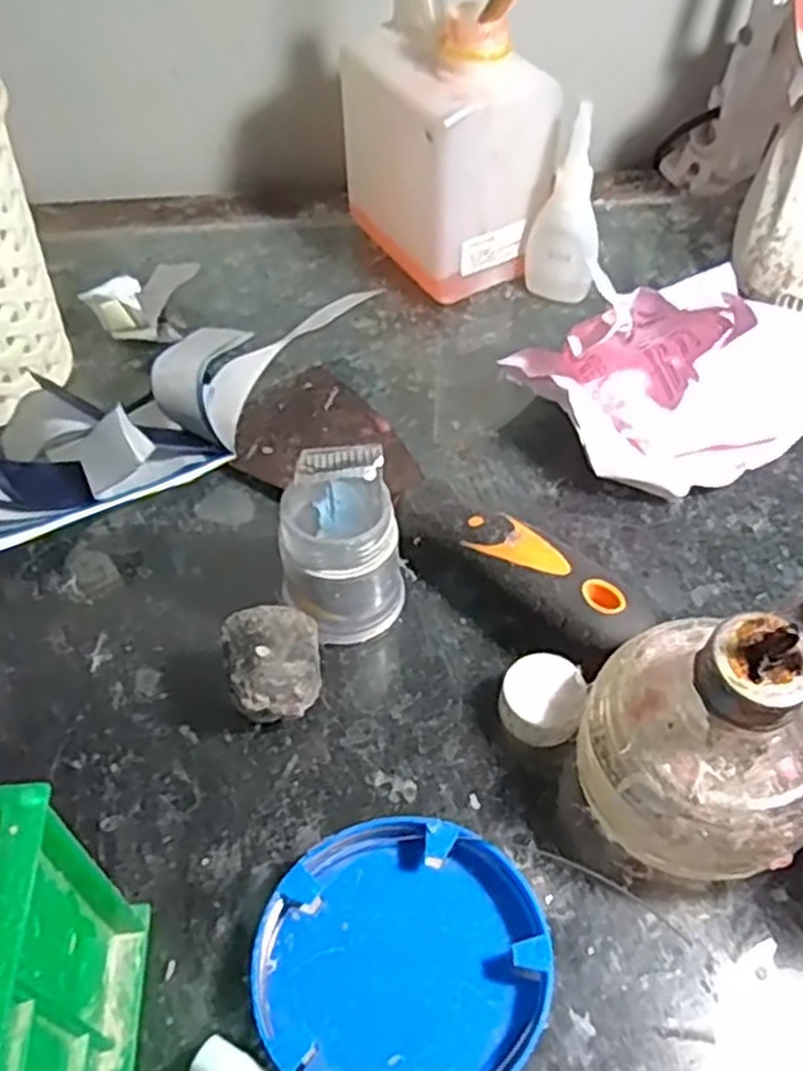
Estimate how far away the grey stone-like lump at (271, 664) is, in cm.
27.7
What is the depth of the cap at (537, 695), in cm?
28.5
